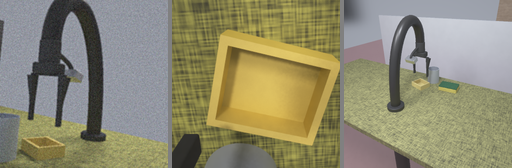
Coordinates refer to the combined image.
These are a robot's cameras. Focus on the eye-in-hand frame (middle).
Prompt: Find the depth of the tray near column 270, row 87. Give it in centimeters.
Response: 20.3 centimeters

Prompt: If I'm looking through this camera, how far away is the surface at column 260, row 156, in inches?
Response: 8.6 inches

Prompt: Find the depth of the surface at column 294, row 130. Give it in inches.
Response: 7.7 inches

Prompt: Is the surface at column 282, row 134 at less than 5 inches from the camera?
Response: nope

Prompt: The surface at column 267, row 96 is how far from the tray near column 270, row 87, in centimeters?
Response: 0.9 centimeters

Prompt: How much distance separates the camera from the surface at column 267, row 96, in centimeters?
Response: 20.6 centimeters

